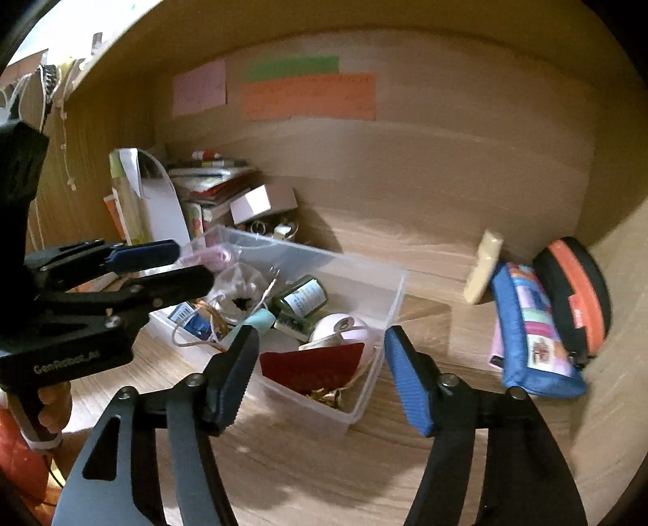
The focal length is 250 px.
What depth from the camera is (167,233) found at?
1.167ft

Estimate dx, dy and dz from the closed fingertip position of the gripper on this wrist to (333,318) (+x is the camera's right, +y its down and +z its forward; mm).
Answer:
(12, 10, 101)

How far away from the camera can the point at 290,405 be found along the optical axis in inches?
6.41

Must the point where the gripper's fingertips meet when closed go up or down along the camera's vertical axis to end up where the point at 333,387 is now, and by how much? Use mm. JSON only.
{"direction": "down", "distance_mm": 63}

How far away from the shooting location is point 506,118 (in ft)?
0.645

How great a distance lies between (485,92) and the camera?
19.1 centimetres

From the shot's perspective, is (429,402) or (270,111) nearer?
(429,402)

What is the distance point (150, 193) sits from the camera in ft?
1.061

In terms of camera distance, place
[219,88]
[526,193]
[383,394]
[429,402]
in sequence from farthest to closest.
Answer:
[219,88] > [526,193] > [383,394] > [429,402]

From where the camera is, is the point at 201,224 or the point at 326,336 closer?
the point at 326,336

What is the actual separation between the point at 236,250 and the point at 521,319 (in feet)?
1.181

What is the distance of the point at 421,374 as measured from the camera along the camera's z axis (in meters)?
0.077

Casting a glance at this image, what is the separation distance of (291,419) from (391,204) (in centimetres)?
28.8

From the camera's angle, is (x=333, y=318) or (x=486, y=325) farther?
(x=486, y=325)

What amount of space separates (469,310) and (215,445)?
1.094 ft

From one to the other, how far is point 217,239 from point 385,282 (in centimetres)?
22.8

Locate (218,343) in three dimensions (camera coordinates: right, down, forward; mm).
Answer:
(-87, 64, 195)

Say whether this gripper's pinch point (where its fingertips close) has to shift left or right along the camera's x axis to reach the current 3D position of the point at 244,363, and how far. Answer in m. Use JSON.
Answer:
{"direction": "left", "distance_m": 0.030}

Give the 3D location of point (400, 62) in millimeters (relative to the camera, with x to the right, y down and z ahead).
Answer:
(97, -249, 214)

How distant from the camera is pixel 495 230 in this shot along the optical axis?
0.278 m

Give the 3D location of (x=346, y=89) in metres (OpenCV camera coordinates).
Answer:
(0.033, -0.230, 0.260)

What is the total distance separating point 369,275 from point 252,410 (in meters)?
0.179

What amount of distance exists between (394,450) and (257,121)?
1.455 ft

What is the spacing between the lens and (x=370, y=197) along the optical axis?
33.4cm

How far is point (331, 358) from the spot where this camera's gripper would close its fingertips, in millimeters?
59

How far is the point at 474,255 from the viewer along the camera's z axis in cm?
31.2

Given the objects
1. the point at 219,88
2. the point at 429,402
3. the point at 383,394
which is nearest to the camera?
the point at 429,402
